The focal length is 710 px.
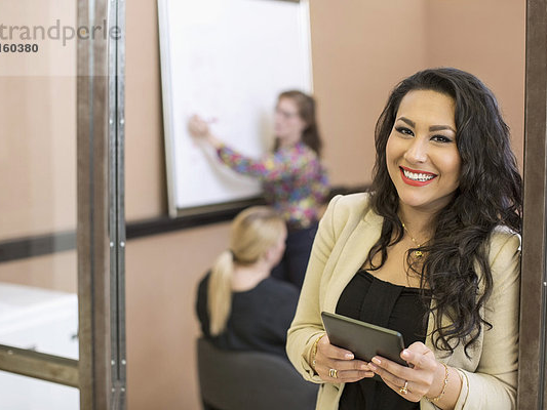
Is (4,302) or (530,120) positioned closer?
(530,120)

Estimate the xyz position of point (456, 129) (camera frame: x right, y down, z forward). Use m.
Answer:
(0.30, -0.12, 1.17)

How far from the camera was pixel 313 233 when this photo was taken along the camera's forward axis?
1561 millimetres

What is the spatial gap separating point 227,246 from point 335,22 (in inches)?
86.4

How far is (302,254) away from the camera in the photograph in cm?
295

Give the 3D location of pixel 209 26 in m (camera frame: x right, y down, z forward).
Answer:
(-0.30, -0.83, 3.30)

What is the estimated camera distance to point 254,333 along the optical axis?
2583mm

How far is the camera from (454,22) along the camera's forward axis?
1280 mm

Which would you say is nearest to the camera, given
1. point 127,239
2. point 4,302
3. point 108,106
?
point 108,106

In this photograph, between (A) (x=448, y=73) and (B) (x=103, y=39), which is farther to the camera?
(B) (x=103, y=39)

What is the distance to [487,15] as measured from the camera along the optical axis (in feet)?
4.10

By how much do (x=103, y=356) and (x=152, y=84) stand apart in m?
1.83

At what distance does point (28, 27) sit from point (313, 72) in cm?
72

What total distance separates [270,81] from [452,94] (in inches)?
99.1

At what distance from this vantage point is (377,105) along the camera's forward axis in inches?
52.8

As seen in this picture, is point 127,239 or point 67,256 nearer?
point 67,256

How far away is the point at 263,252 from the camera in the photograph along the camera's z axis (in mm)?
2780

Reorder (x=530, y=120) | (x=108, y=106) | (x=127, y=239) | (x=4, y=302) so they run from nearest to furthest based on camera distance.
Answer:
(x=530, y=120) → (x=108, y=106) → (x=4, y=302) → (x=127, y=239)

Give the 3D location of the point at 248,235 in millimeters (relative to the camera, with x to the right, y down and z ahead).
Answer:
(-98, 120, 2823)

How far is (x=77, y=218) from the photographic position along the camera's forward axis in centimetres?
154

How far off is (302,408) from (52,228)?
104 centimetres

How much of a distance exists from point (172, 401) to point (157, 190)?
1.02m

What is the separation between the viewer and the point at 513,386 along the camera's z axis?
1224mm
